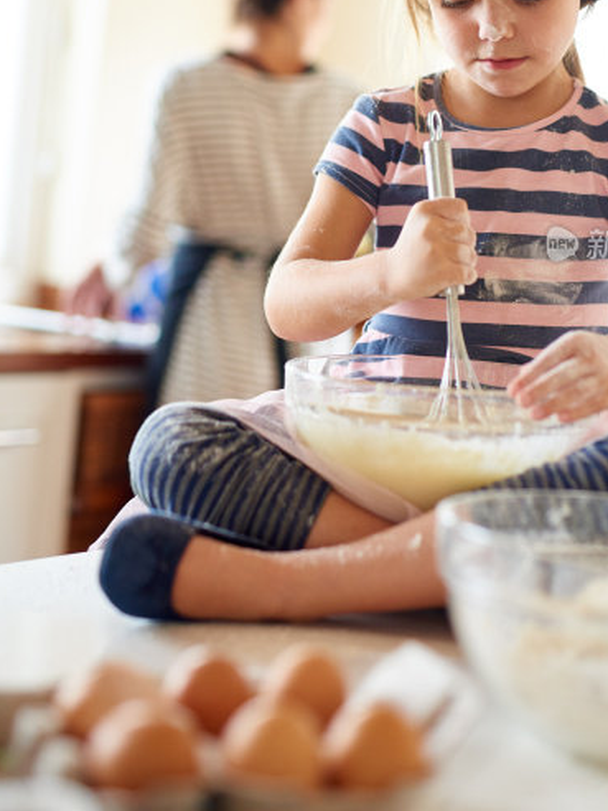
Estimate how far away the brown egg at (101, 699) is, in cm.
54.2
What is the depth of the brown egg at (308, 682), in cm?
56.7
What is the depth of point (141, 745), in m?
0.487
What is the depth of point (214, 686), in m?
0.570
